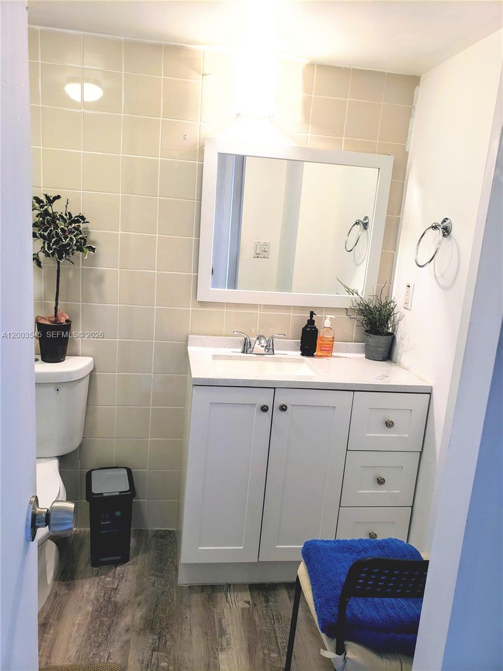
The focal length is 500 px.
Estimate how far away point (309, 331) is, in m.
2.204
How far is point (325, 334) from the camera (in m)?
2.212
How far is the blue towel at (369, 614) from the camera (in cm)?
136.7
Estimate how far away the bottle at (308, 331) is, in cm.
224.1
